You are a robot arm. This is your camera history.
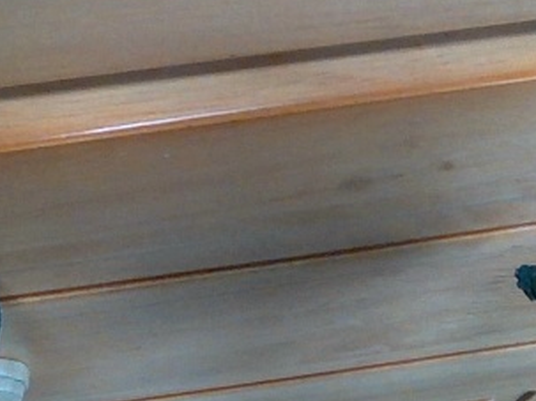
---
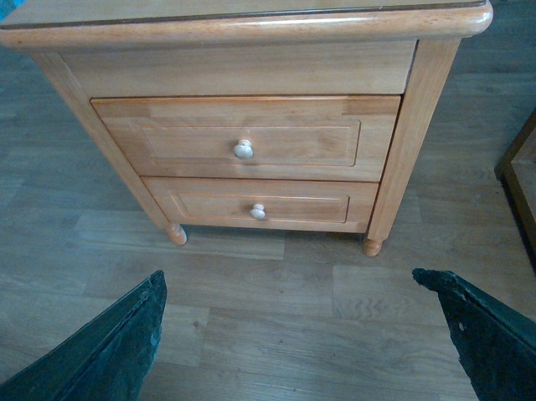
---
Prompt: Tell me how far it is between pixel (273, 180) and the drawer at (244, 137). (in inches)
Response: 4

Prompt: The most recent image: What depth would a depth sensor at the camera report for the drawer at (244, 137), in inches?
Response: 17

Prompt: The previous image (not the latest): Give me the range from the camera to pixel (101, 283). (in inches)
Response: 4

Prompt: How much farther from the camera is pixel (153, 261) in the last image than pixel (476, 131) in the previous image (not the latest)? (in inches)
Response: 26

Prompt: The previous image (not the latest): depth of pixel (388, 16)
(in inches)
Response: 3

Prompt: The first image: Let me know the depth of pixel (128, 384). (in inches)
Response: 6

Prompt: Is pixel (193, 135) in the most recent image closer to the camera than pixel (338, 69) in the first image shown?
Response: no

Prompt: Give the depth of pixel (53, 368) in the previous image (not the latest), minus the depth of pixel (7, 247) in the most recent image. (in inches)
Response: -26

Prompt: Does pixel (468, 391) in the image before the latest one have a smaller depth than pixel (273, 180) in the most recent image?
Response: yes

